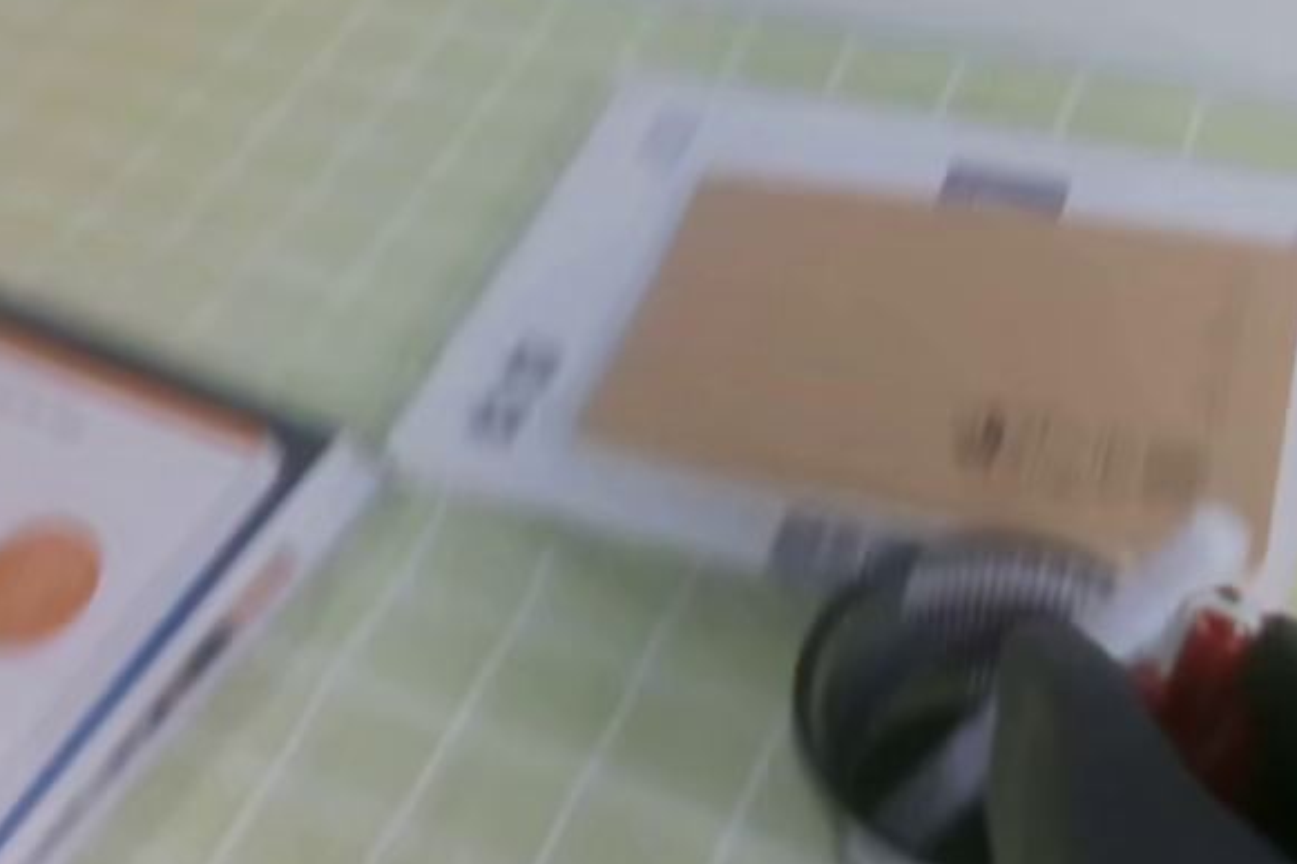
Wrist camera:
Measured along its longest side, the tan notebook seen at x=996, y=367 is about 8.4 inches.
